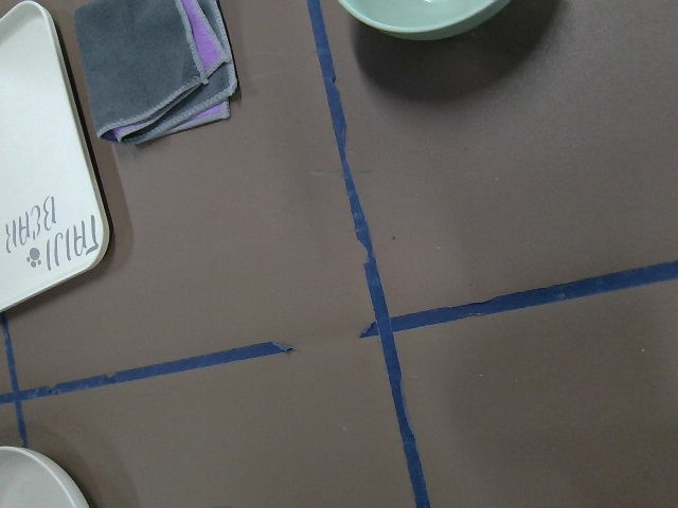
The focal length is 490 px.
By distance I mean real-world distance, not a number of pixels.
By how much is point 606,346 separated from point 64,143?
475 millimetres

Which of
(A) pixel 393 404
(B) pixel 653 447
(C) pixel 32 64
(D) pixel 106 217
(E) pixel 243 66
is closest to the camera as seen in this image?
(B) pixel 653 447

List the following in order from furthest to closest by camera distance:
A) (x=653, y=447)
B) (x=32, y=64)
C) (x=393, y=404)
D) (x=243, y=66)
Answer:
1. (x=32, y=64)
2. (x=243, y=66)
3. (x=393, y=404)
4. (x=653, y=447)

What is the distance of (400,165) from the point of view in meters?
0.332

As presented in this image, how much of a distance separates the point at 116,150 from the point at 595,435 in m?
0.427

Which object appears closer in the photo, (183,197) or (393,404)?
(393,404)

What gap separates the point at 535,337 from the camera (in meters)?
0.299

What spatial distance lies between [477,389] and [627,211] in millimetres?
140

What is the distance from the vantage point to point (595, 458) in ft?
0.941

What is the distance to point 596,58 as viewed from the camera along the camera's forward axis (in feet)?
0.937

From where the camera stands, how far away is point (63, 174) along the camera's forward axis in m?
0.458

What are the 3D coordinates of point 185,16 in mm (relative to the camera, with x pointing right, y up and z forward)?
(-121, 185, 384)

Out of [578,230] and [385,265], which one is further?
[385,265]

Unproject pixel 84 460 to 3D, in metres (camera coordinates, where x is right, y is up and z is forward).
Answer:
(-0.236, -0.193, 0.450)

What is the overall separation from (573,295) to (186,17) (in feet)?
1.135

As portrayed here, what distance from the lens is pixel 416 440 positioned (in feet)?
1.077

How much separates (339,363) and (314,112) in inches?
7.19

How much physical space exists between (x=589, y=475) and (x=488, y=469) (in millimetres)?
58

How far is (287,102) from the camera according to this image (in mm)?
366

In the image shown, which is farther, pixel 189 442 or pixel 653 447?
pixel 189 442

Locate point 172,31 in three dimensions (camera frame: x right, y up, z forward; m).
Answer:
(-0.135, 0.177, 0.392)

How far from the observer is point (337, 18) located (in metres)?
0.350

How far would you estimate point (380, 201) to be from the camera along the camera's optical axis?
33.8 cm
